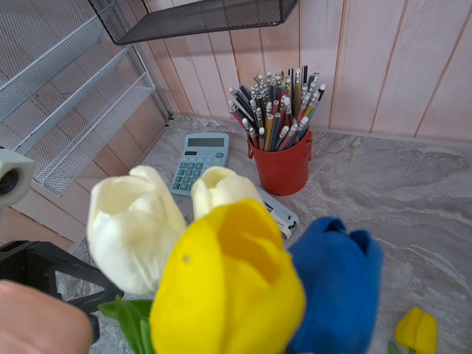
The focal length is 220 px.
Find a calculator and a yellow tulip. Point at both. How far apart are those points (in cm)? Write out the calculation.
Calculator: pixel (205, 152), depth ≈ 52.5 cm
Yellow tulip: pixel (415, 332), depth ≈ 24.4 cm
Gap across the image ≈ 33.0 cm
Depth gap = 52.5 − 24.4 = 28.1 cm
Straight-line distance = √(gap across the image² + depth gap²) = √(33.0² + 28.1²) = 43.3 cm
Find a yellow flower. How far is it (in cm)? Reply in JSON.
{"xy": [225, 317], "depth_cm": 6.0}
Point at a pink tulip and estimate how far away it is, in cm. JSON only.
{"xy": [13, 337], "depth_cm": 7.3}
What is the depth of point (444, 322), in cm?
26.1
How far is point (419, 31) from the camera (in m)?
0.316
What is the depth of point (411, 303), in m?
0.279
